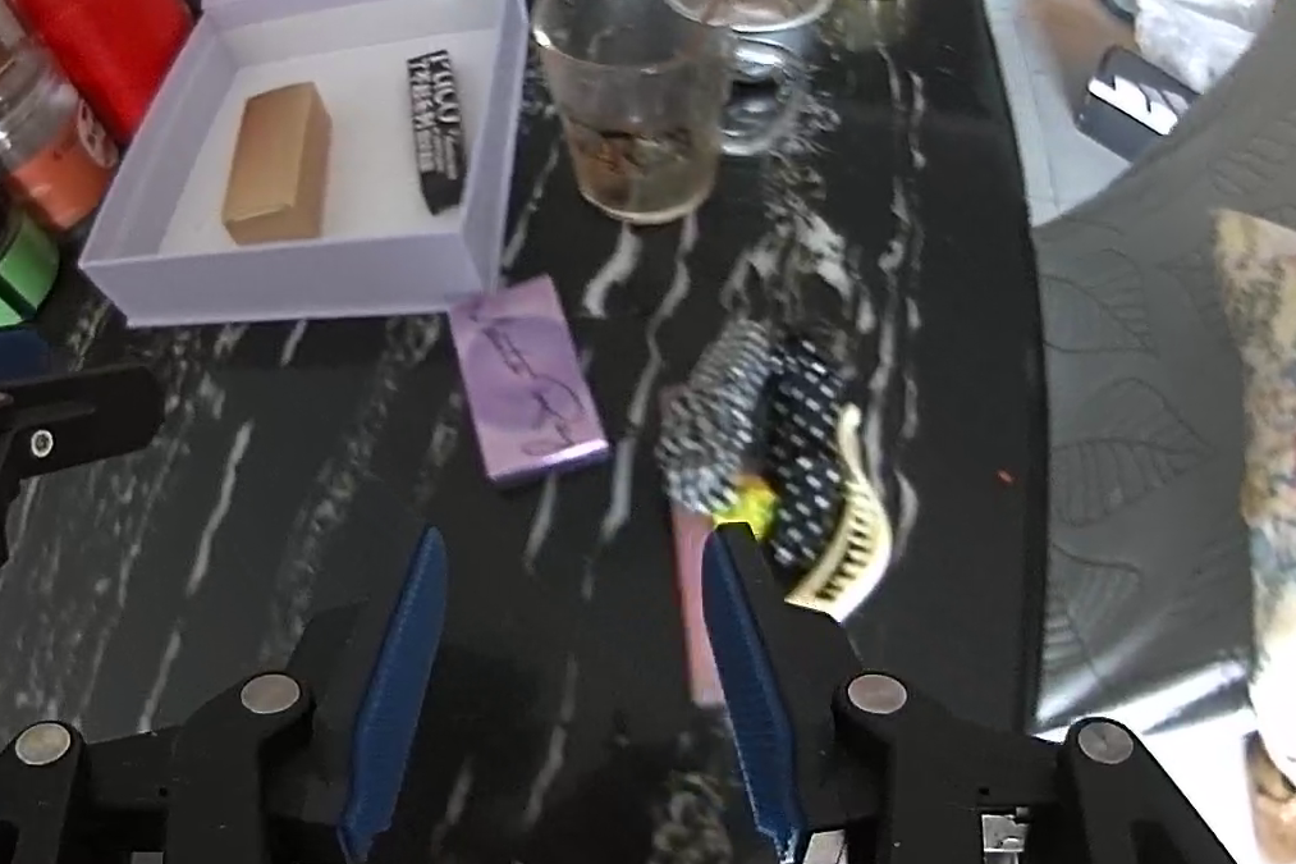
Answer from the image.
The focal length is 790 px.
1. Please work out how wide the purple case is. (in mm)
Close to 52 mm.
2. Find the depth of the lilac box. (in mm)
It's 371 mm away.
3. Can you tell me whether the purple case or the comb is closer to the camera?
The comb, by the look of it.
